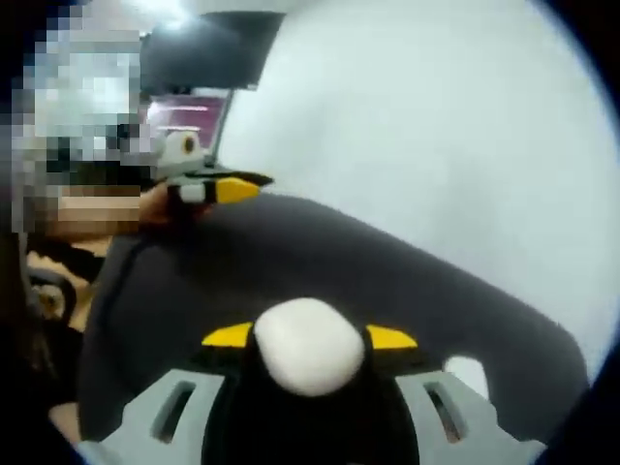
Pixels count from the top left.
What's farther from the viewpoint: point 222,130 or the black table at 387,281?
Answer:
Point 222,130.
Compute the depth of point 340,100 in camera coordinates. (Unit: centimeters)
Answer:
75.7cm.
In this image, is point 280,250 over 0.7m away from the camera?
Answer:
No.
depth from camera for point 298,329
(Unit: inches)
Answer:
3.5in.
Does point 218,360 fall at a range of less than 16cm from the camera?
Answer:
Yes.
